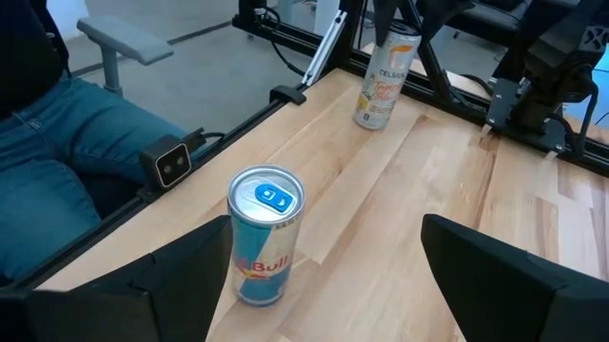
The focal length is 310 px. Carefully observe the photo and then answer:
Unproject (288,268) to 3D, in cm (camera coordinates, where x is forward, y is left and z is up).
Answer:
(24.8, 1.1, -7.7)

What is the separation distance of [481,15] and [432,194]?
0.710 meters

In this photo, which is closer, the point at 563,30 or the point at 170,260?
the point at 170,260

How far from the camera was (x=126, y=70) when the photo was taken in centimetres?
196.3

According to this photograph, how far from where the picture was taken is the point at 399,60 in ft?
1.320

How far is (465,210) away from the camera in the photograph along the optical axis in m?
0.402

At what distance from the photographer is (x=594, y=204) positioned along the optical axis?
0.444 metres

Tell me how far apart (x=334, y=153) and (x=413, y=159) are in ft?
0.400

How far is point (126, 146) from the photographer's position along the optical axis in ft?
1.839

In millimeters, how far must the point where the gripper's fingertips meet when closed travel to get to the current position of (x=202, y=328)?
52

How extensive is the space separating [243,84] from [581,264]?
194.6cm

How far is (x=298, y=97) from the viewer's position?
526mm

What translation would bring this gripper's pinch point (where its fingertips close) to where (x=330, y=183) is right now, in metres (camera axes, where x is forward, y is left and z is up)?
(0.295, -0.026, 0.005)

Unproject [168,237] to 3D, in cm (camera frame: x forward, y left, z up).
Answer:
(31.9, 13.9, -6.6)

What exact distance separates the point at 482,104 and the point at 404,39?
0.288m

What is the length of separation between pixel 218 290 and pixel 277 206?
0.114 m

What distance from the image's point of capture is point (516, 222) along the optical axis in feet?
1.309

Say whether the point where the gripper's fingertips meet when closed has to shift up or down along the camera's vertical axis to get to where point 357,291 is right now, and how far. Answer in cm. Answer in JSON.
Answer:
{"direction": "down", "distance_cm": 9.9}

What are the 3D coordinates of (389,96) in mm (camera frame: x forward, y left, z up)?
(444, -126, 112)

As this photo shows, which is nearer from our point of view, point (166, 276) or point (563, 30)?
point (166, 276)

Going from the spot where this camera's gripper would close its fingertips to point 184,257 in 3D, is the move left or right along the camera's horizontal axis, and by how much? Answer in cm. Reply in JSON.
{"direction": "left", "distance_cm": 3.8}

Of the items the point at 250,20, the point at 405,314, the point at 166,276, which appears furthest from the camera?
the point at 250,20

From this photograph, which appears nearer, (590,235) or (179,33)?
(590,235)

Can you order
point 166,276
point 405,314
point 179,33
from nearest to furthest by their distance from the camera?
point 166,276 → point 405,314 → point 179,33

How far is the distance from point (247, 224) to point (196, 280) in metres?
0.124

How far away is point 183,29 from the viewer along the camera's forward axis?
8.129ft

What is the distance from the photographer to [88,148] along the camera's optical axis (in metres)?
0.558
